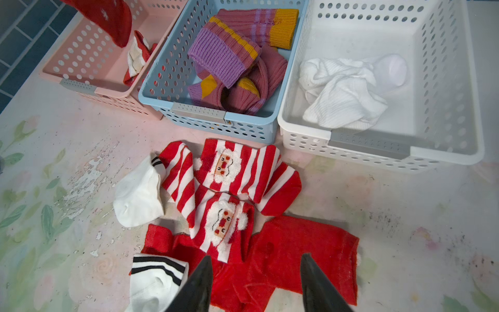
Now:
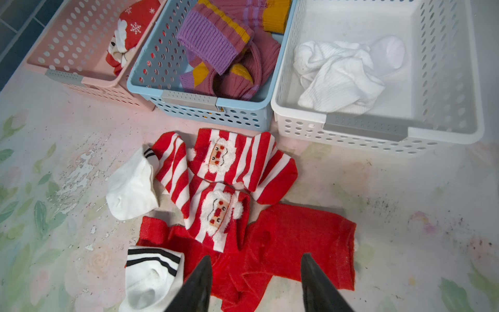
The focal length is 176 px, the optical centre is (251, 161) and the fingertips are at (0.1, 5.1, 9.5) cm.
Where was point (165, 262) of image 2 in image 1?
[169, 271]
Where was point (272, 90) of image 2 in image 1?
[279, 106]
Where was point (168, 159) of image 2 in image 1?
[175, 168]
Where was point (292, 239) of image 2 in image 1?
[296, 251]
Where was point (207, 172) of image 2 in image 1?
[213, 182]
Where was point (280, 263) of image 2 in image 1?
[283, 275]
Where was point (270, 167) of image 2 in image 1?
[274, 179]
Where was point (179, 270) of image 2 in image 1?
[183, 279]
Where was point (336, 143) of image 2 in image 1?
[339, 157]
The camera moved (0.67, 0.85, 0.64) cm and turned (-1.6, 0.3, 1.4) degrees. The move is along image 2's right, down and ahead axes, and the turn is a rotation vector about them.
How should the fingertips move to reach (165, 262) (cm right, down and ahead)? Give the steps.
Same point in image 1: (169, 271)
Lens distortion: small
With the camera's turn undone = (169, 271) rotated by (1.6, -0.3, -1.4) degrees = (172, 266)
Shift in x = 172 - 165 = 7 px, too small to triangulate
Depth ~ 23.0 cm
Right of the camera ~ -11.3 cm
Down from the camera ~ 12.4 cm
Offset = (right, down, depth) - fingertips = (-11.3, 12.4, 23.0) - (0.1, 5.1, 9.5) = (-11.4, 7.3, 13.5) cm
Between the fingers? no
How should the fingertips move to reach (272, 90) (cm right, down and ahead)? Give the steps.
Same point in image 1: (279, 106)
Lens distortion: small, but non-square pixels can throw off triangulation
Depth ~ 21.3 cm
Right of the camera ~ 2.6 cm
Down from the camera ~ -8.1 cm
Offset = (right, down, depth) - fingertips = (2.6, -8.1, 21.3) - (0.1, 5.1, 9.5) = (2.5, -13.2, 11.8) cm
Between the fingers? no
